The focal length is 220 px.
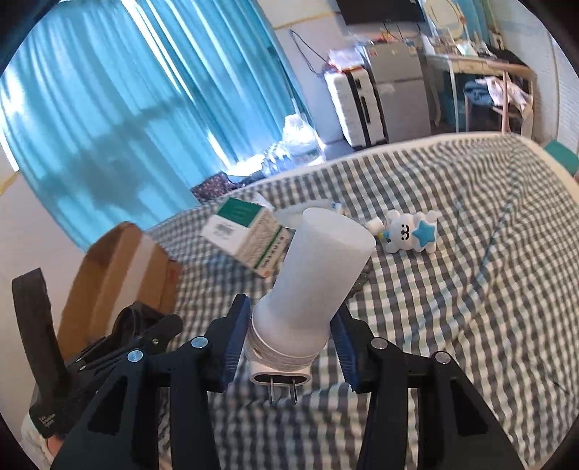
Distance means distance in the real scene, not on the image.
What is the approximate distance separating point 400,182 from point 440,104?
6.294 feet

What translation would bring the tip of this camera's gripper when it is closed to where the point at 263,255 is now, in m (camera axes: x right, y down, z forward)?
(-0.035, -0.018, 0.171)

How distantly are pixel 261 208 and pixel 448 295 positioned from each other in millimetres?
250

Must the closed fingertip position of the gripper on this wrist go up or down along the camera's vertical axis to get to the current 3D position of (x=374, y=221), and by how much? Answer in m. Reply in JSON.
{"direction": "up", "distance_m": 0.063}

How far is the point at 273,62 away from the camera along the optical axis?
1.395 m

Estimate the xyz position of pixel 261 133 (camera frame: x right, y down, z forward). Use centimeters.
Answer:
(-26.1, -102.0, 191.3)

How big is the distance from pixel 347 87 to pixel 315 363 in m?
1.546

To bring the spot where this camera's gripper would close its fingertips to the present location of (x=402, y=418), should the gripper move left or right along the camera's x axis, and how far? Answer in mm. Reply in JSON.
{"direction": "right", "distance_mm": 29}

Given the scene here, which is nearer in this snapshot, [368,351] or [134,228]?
[368,351]

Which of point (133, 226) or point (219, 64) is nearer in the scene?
point (133, 226)

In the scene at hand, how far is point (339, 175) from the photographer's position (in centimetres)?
35.3

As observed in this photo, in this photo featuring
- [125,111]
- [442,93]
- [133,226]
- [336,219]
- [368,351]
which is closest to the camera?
[368,351]

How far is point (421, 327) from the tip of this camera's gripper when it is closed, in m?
0.157

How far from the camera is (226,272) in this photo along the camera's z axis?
35.2cm

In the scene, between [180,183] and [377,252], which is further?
[180,183]

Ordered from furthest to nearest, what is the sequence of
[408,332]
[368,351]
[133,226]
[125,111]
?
[125,111], [133,226], [408,332], [368,351]

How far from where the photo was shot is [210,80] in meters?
1.491

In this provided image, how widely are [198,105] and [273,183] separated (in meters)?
1.835

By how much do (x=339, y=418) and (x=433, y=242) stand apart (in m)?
0.218

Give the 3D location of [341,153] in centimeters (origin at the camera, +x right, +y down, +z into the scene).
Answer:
(41.6, -70.6, 164.7)

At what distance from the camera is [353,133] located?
4.711 ft

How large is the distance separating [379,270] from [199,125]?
2036 mm

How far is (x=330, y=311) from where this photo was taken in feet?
0.313

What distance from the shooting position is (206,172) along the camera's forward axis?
177.9cm

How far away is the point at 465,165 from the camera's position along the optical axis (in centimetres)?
25.6

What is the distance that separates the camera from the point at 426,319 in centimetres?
19.4

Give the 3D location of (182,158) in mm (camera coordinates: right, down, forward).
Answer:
(-837, -660, 1526)
